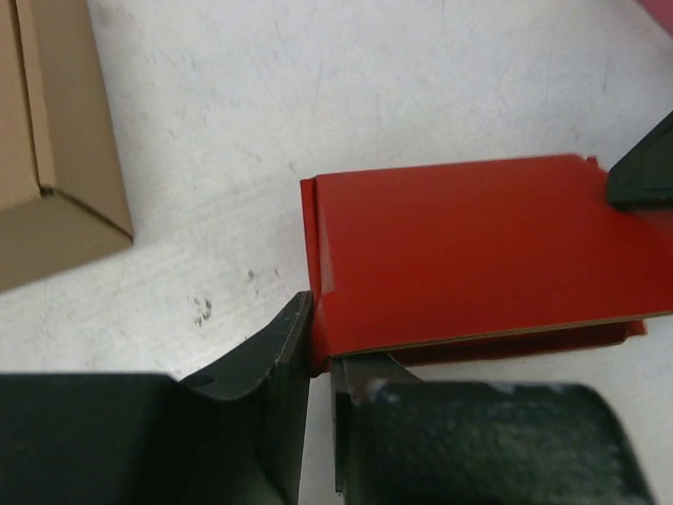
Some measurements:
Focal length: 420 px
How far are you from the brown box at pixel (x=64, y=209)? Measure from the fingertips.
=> ~9.7 centimeters
